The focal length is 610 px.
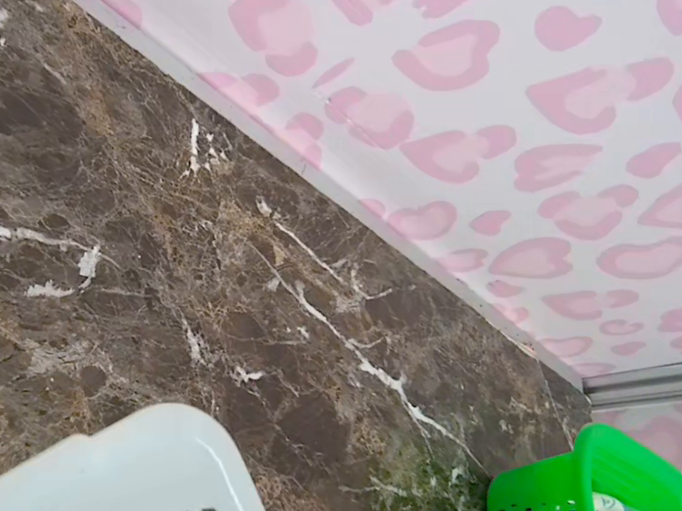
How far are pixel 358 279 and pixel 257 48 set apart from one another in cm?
19.2

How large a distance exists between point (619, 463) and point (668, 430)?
28.5 centimetres

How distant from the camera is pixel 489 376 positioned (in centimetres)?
67.3

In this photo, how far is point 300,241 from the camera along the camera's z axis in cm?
49.4

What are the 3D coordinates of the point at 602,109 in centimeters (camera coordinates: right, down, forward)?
(17.4, -9.4, 52.8)

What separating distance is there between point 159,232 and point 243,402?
0.119 metres

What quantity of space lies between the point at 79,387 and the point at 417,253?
1.328ft

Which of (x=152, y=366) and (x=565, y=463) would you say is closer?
(x=152, y=366)

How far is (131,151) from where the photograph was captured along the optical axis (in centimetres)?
38.4

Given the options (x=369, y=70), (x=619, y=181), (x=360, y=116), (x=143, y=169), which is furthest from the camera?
(x=619, y=181)

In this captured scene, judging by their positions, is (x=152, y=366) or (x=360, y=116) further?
(x=360, y=116)

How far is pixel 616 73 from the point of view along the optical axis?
501mm

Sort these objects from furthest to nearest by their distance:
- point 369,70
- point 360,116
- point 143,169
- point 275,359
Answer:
point 360,116 > point 369,70 > point 275,359 > point 143,169

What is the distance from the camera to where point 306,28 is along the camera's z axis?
457 mm

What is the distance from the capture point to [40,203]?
31.9 centimetres

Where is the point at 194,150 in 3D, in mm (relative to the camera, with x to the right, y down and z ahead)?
(-105, -69, 429)

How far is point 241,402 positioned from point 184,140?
173 mm

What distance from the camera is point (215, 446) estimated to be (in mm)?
219

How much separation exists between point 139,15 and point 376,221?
0.899ft

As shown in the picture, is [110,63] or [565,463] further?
[565,463]

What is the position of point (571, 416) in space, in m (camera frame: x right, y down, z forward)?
(0.247, 0.177, 0.796)

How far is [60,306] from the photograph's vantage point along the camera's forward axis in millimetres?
311

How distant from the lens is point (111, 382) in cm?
32.3
